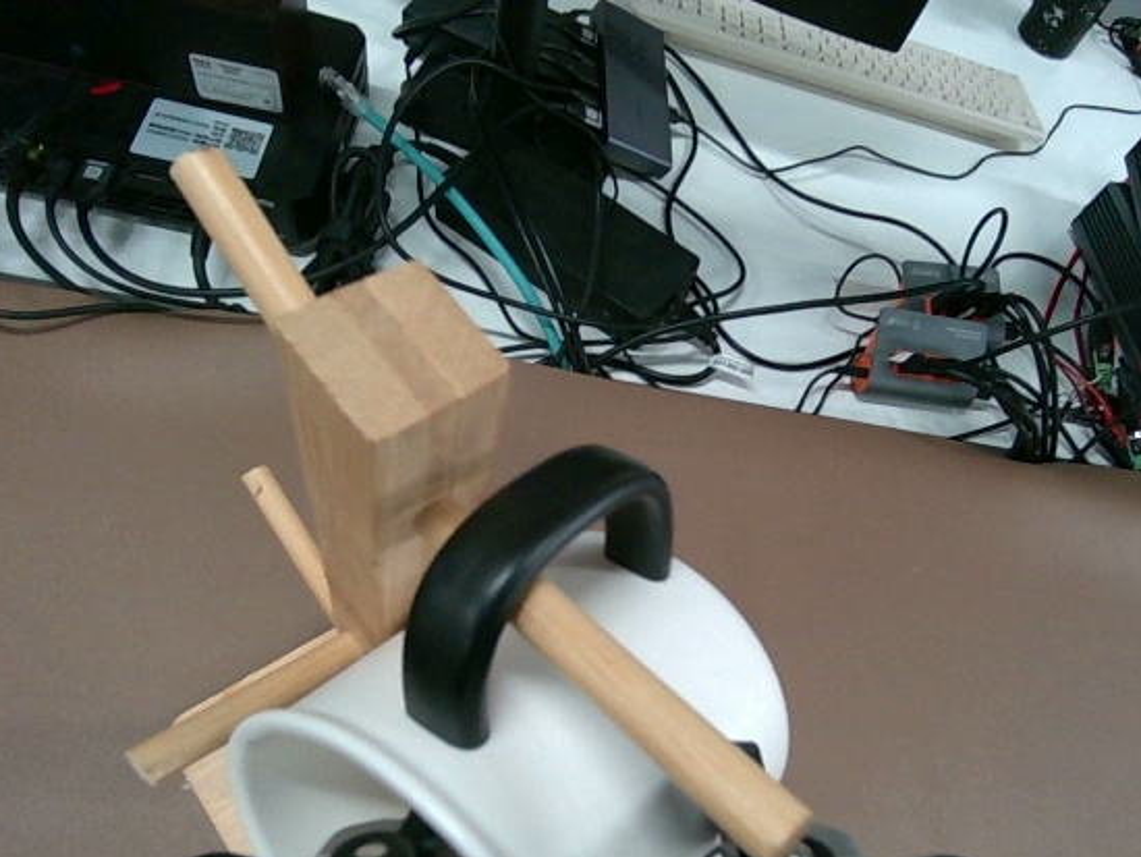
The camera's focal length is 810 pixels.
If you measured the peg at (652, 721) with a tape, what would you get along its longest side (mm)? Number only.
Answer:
51
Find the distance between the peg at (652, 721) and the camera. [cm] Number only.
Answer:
11.3
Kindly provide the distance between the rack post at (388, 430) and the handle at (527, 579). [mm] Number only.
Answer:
29
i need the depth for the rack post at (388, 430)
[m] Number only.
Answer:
0.112
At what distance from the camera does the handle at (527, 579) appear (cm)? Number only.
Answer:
11.9
